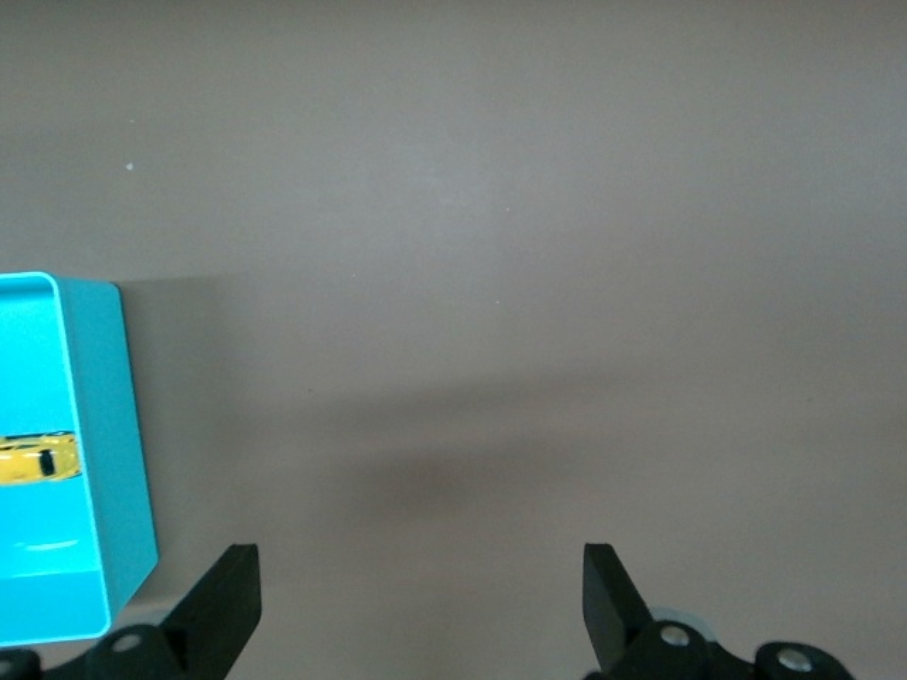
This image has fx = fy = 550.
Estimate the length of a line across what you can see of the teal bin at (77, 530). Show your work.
Actual size ≈ 31.9 cm
Edge pixels: (78, 281), (78, 638)
Apparent size = 638 - 281 = 357 px
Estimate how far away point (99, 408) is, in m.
0.478
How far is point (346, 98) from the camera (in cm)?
51.0
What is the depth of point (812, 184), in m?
0.533
